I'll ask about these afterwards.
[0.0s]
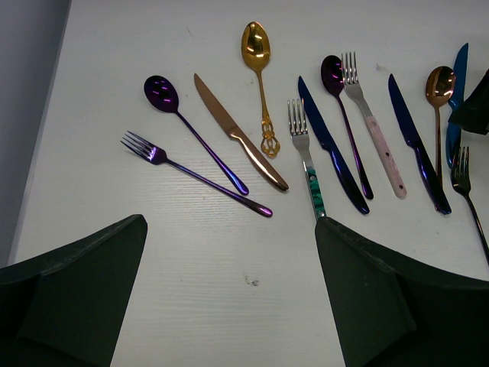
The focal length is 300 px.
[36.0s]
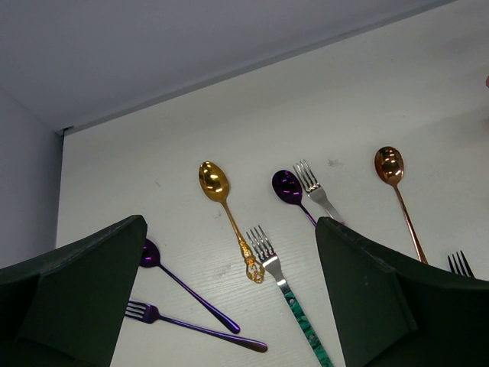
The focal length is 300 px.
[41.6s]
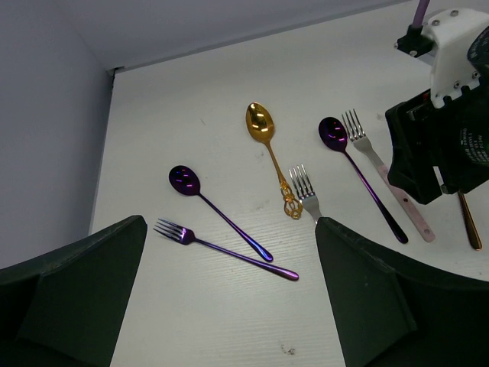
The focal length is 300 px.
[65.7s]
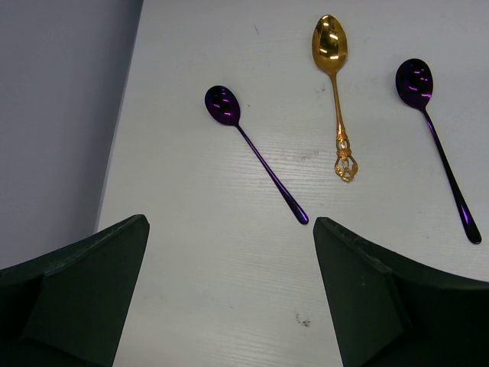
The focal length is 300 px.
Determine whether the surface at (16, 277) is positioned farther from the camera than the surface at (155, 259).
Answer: No
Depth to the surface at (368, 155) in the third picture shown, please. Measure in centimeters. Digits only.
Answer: 42.9
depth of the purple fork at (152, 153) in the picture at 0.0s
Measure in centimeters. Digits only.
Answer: 38.6
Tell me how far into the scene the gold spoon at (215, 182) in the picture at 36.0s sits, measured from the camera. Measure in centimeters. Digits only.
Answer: 46.3
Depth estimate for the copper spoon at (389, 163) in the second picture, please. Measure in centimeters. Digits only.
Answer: 41.7
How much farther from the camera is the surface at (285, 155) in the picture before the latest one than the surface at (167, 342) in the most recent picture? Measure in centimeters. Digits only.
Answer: 11.1
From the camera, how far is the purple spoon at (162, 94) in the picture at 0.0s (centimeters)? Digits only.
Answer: 39.9
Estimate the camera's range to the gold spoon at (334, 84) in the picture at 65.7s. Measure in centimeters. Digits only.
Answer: 36.6
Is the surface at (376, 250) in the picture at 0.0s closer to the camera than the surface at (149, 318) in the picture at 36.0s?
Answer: Yes
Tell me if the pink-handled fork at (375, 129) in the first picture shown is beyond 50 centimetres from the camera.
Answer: No
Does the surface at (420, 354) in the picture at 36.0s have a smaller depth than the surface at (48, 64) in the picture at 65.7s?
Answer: Yes
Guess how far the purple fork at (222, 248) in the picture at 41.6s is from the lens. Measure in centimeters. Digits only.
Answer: 41.6
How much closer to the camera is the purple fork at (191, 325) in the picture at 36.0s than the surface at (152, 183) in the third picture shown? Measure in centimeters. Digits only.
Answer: 10.1
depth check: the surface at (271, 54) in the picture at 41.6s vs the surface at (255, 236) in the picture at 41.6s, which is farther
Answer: surface at (271, 54) in the picture at 41.6s
